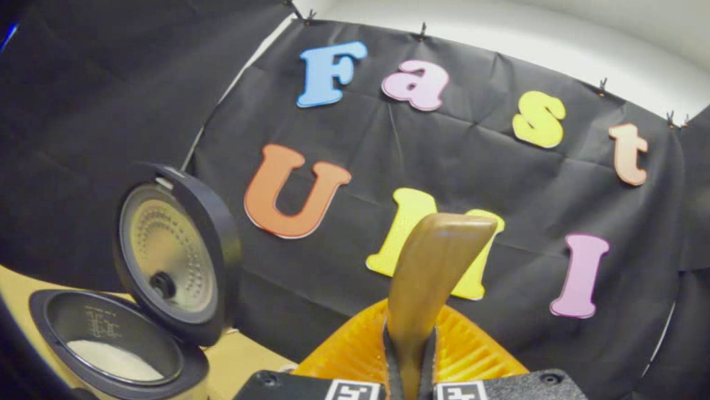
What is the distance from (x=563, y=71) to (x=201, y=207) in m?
1.598

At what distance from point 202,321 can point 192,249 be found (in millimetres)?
117

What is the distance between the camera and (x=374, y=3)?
6.202ft

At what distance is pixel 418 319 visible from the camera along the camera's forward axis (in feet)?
0.338

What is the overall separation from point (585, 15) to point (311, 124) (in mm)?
2098

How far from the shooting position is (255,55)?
1200 millimetres

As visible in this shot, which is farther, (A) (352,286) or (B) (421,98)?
(B) (421,98)

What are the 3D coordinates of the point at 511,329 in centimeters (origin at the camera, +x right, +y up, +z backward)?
(44.8, -45.4, -71.7)

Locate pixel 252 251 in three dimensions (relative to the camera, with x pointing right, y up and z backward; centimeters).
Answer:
(-33.9, -19.1, -91.2)

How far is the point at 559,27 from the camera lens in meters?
1.208

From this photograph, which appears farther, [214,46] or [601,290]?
[214,46]

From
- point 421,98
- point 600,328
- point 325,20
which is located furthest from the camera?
point 325,20

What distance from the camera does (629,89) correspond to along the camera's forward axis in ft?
3.190

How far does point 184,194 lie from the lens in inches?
11.71

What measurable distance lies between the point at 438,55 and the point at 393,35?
25.4 cm

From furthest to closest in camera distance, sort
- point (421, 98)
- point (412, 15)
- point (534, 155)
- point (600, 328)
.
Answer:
point (412, 15)
point (421, 98)
point (534, 155)
point (600, 328)

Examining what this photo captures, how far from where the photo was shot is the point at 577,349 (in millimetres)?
632

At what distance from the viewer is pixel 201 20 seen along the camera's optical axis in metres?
0.825

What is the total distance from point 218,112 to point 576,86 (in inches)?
62.64

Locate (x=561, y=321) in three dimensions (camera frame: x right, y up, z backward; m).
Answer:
(0.625, -0.457, -0.684)

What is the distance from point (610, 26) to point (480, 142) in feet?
5.815

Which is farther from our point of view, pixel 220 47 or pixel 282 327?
pixel 220 47

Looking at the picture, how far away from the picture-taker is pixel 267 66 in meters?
1.179
